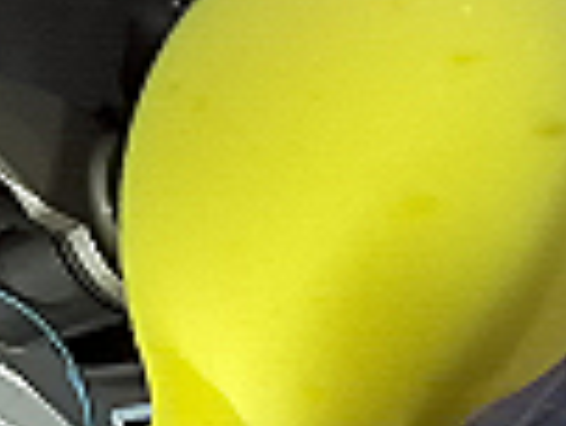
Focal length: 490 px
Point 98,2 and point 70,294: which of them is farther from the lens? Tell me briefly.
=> Point 98,2 is further away.
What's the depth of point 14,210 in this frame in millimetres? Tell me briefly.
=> 238mm from the camera.
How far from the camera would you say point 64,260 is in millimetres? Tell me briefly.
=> Point 64,260 sits about 263mm away.
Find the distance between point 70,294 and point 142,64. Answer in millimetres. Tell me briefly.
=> Just about 145mm.
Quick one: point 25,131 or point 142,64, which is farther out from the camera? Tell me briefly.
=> That's point 142,64.
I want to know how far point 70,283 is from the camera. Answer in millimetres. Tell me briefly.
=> 272mm, roughly.
